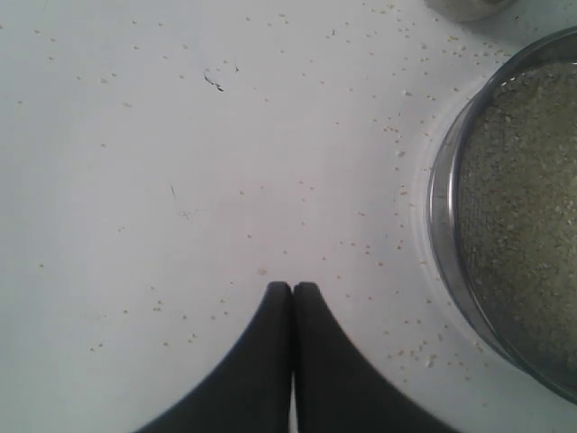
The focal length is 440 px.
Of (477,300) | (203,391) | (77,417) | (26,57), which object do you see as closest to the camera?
(203,391)

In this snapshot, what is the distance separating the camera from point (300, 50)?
282 millimetres

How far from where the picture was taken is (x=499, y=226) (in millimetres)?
269

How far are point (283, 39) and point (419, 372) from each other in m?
0.22

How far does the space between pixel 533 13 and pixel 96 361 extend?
1.134 ft

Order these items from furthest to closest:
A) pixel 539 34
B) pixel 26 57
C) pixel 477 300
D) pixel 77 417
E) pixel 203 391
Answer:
pixel 539 34
pixel 26 57
pixel 77 417
pixel 477 300
pixel 203 391

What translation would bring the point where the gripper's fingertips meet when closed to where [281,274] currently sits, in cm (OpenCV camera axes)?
(-0.5, 1.4, 14.0)

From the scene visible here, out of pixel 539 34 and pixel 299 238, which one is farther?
pixel 539 34

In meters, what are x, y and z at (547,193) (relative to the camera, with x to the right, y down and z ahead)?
(0.159, -0.002, 0.274)

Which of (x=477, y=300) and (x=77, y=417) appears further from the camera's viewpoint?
(x=77, y=417)

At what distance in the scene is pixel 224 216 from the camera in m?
0.26

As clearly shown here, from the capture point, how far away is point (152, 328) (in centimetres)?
24.9

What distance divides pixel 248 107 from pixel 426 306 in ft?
0.53

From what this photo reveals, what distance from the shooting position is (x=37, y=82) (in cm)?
26.3

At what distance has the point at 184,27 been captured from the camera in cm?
27.7

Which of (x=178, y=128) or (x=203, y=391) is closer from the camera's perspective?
(x=203, y=391)

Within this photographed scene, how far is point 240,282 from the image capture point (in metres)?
0.26

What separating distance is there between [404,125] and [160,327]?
189 mm

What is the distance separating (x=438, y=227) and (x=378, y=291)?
53 mm

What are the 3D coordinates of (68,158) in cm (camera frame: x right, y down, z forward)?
(-12.6, -2.2, 25.8)

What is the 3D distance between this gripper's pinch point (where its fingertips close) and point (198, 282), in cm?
14.6

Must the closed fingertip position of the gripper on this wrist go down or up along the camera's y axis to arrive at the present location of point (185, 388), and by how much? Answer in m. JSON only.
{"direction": "down", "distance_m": 0.074}

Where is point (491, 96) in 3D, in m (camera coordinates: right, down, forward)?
(0.127, -0.062, 0.278)

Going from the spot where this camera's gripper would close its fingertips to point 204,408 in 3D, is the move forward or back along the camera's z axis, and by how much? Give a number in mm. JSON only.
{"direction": "back", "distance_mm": 55}

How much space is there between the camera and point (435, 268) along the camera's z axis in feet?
0.88

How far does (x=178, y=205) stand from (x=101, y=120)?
0.223ft

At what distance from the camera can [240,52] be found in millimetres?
278
